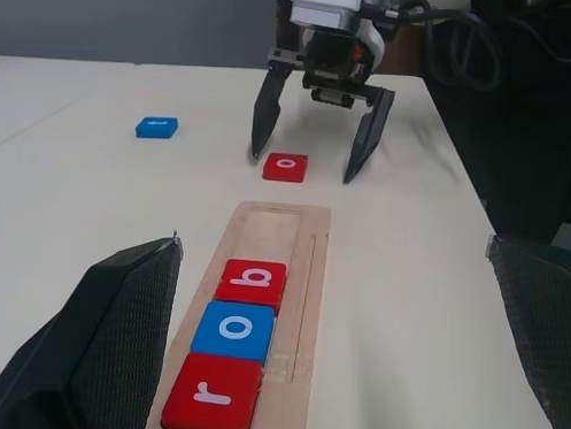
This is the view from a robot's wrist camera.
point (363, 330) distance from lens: 217 mm
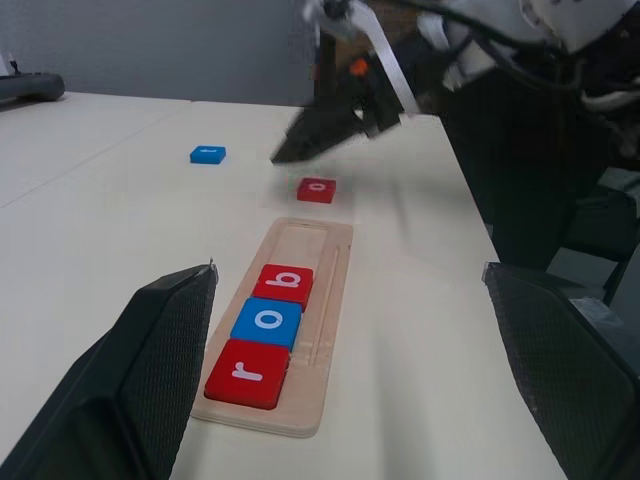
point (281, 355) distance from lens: 179 mm
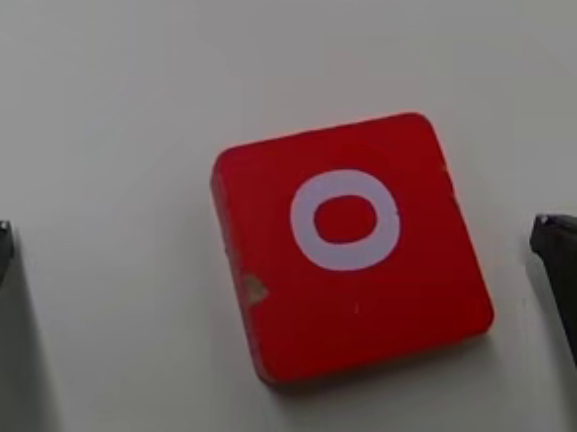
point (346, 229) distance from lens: 98 mm
